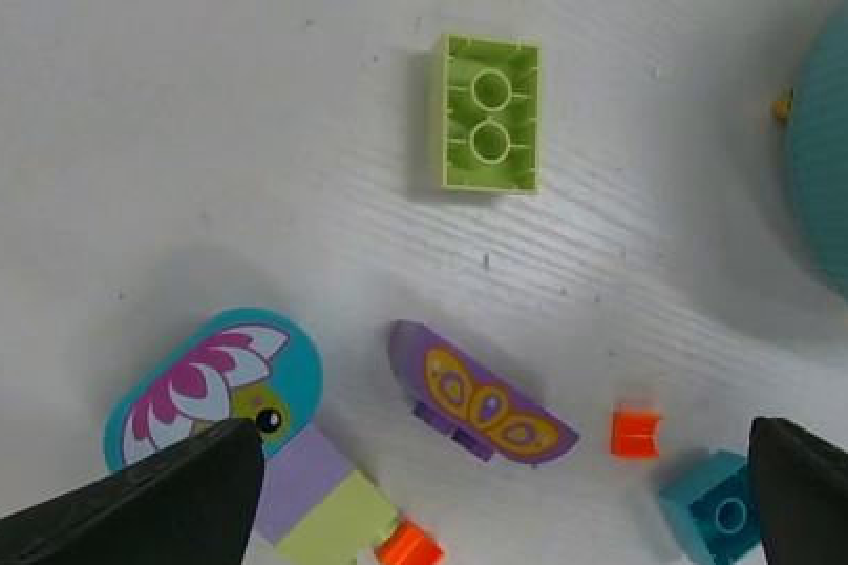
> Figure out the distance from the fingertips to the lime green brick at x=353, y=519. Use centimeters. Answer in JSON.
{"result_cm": 10.7}
